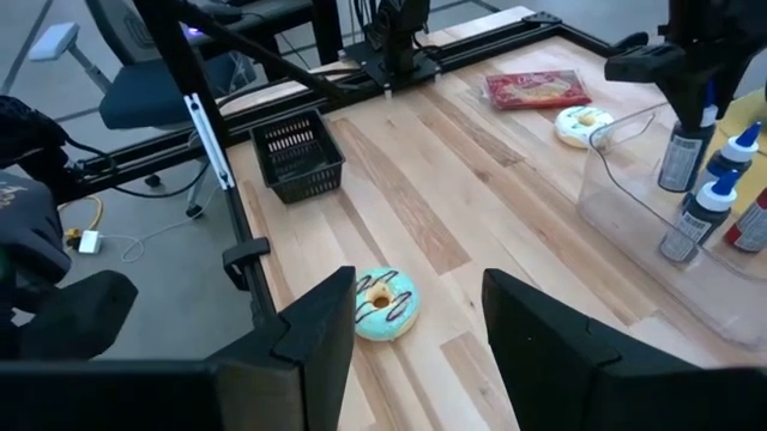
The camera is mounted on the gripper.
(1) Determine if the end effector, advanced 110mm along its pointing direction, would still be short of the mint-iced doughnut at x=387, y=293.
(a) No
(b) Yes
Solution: (b) Yes
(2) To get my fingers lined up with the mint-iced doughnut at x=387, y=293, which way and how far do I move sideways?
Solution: left: 8mm
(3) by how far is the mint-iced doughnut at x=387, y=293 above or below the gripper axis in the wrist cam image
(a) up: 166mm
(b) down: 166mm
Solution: (b) down: 166mm
